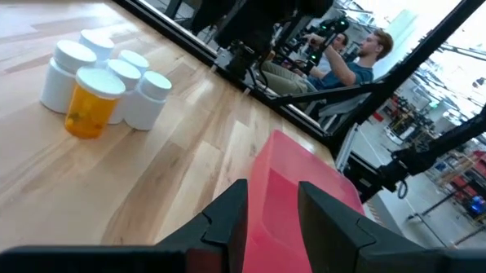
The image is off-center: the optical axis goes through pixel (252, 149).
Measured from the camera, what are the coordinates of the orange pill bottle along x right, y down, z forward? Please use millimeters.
(-151, -60, 258)

